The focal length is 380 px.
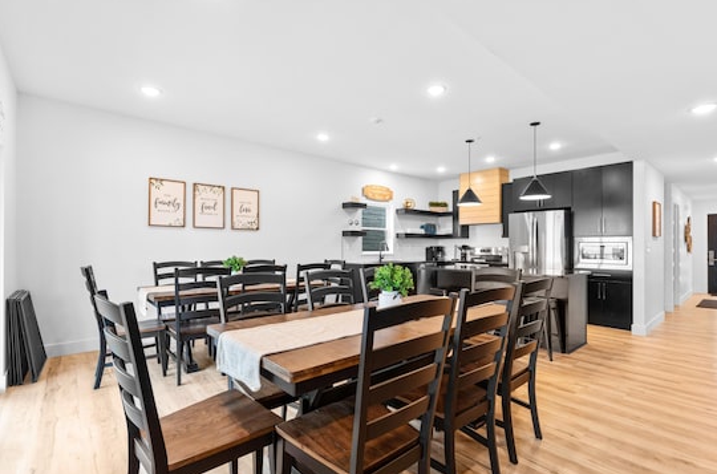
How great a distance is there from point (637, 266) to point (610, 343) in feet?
4.39

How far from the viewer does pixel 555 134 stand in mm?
4804

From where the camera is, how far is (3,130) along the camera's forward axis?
10.5 ft

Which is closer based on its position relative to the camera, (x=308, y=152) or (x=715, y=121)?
(x=715, y=121)

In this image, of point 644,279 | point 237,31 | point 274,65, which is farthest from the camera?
point 644,279

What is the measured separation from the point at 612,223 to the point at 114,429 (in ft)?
20.5

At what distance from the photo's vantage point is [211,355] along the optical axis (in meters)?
3.95

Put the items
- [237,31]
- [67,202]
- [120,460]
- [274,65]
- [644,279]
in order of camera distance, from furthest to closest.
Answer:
1. [644,279]
2. [67,202]
3. [274,65]
4. [237,31]
5. [120,460]

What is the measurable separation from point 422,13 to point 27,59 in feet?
10.4

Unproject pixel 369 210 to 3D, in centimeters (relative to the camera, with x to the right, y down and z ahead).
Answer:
(23, -49, 709)

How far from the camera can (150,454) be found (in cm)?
131

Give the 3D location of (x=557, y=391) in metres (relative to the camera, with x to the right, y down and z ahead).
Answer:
(1.64, 1.26, 3.03)

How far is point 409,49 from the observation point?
111 inches

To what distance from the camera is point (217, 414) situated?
5.33 feet

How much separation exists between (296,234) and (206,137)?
1825 millimetres

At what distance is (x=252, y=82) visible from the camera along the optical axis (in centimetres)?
354

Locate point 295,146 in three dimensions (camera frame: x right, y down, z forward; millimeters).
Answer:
(-911, -1325, 5658)

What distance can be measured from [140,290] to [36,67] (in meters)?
2.08

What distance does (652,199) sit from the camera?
17.9 feet

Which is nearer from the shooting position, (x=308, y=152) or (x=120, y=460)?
(x=120, y=460)

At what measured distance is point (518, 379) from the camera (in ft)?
7.04

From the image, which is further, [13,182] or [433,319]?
[13,182]

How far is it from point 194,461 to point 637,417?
286 centimetres
